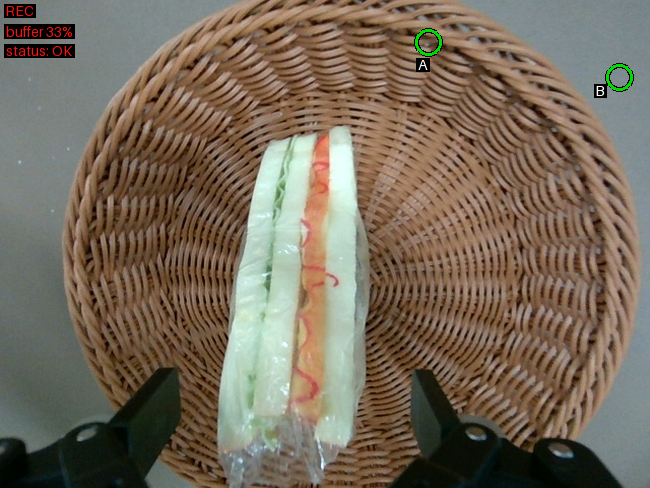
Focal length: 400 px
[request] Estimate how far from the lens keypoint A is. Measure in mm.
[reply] It's roughly 176 mm from the lens.
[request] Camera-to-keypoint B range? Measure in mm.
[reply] About 217 mm from the camera.
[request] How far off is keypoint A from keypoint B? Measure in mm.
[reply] About 123 mm apart.
